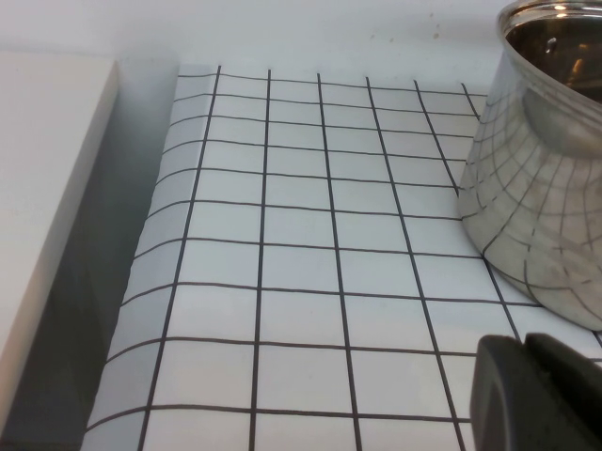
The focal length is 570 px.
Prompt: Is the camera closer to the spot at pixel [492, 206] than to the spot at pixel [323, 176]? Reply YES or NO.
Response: YES

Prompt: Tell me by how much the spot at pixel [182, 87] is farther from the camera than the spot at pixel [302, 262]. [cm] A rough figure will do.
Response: 18 cm

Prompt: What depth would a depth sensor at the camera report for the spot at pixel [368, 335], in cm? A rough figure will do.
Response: 32 cm

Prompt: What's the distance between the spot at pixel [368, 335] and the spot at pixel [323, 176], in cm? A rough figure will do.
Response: 16 cm

